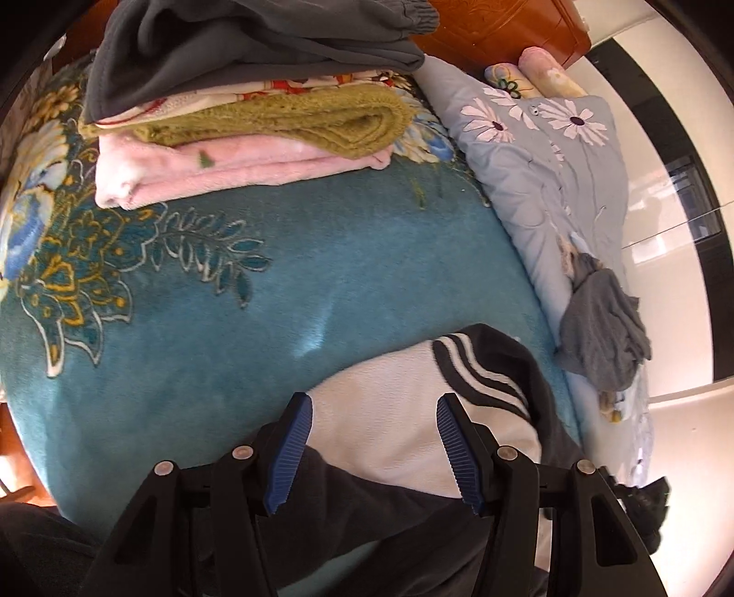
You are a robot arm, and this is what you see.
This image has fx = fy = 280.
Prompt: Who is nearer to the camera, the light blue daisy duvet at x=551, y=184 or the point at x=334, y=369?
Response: the point at x=334, y=369

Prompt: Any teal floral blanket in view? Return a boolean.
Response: true

